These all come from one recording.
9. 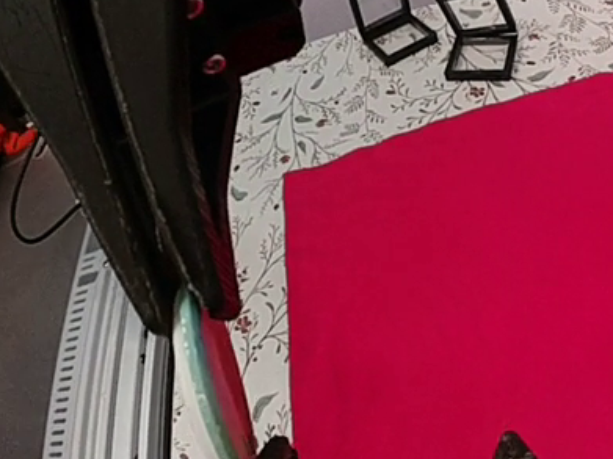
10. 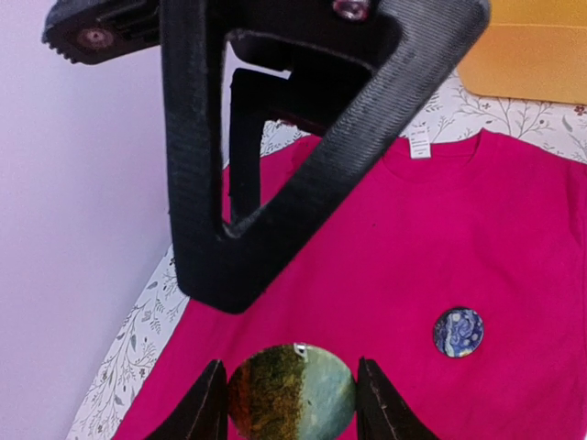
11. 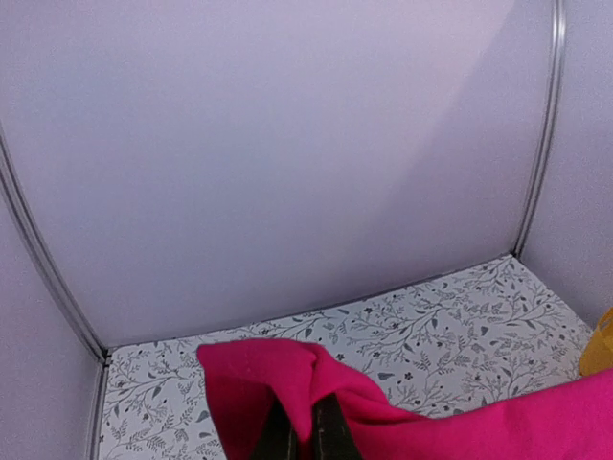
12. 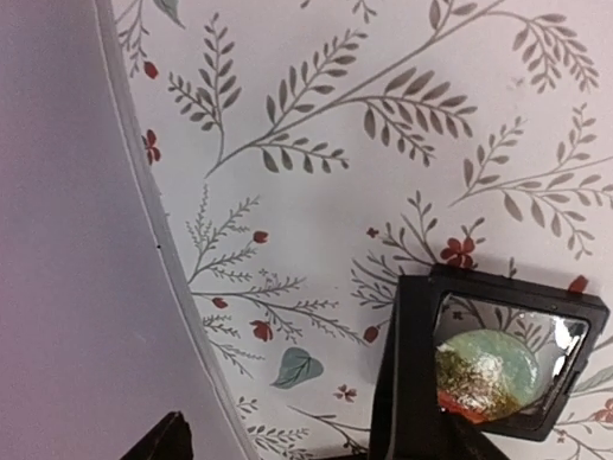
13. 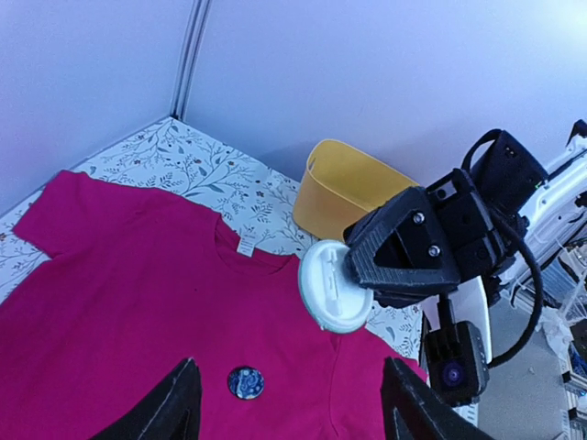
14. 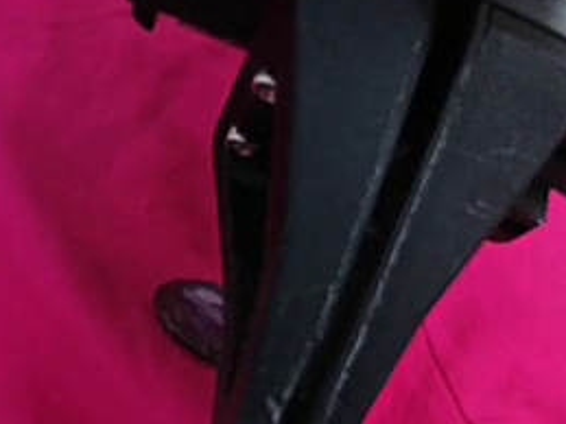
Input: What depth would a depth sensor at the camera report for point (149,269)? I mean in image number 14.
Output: 19.9 centimeters
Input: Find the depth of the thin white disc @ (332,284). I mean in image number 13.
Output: 13.0 centimeters
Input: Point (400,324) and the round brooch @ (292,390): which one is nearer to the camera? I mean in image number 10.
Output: the round brooch @ (292,390)
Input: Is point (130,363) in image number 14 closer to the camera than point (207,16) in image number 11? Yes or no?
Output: yes
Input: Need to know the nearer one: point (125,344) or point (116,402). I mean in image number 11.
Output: point (116,402)
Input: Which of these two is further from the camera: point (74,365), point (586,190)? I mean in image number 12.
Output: point (74,365)
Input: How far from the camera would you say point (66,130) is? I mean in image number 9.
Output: 8.6 centimeters
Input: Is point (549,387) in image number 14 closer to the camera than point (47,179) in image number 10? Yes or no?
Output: yes
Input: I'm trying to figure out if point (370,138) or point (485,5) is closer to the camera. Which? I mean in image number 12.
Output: point (485,5)
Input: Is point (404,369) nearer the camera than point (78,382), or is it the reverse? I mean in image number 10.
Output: point (404,369)
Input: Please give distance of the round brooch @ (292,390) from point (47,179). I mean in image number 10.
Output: 46.5 centimeters
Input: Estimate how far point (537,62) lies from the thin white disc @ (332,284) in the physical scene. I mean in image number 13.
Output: 63.7 centimeters
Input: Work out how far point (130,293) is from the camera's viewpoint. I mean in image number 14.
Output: 19.2 centimeters
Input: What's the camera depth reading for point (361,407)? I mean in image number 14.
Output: 9.9 centimeters
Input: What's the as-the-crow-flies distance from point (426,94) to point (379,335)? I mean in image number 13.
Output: 46.3 centimeters
